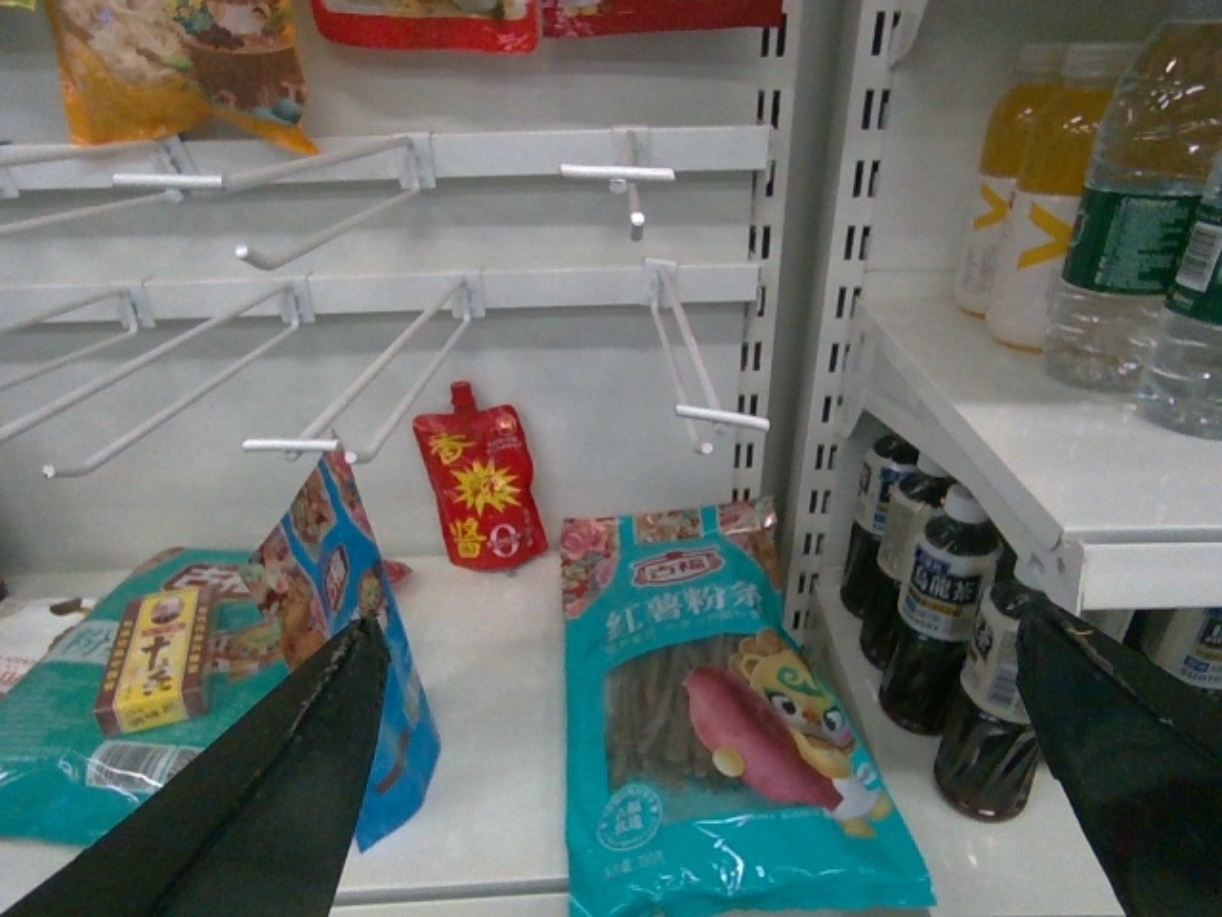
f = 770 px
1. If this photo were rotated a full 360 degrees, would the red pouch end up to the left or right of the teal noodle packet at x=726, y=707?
left
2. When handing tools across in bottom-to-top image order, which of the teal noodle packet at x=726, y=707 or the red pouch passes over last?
the red pouch
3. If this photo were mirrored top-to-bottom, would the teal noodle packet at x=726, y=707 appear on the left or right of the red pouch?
right
